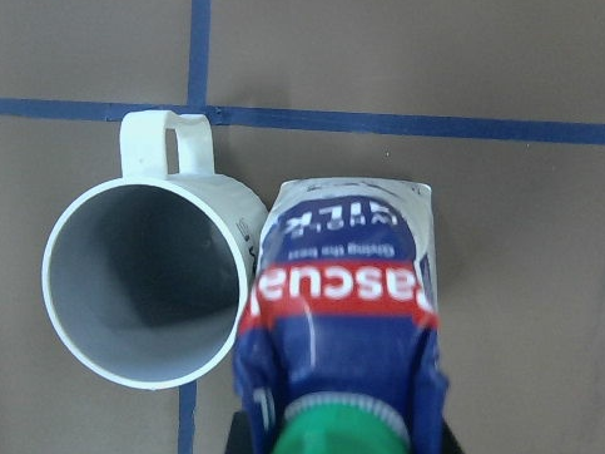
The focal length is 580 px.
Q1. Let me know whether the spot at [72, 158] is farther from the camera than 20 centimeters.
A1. Yes

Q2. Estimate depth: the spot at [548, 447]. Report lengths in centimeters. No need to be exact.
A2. Approx. 31 centimeters

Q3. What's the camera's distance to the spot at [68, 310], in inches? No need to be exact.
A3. Approx. 9 inches

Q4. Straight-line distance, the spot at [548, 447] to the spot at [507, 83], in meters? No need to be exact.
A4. Approx. 0.19 meters

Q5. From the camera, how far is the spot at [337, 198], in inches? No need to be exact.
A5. Approx. 7 inches

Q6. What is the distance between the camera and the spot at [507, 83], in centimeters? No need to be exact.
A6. Approx. 29 centimeters

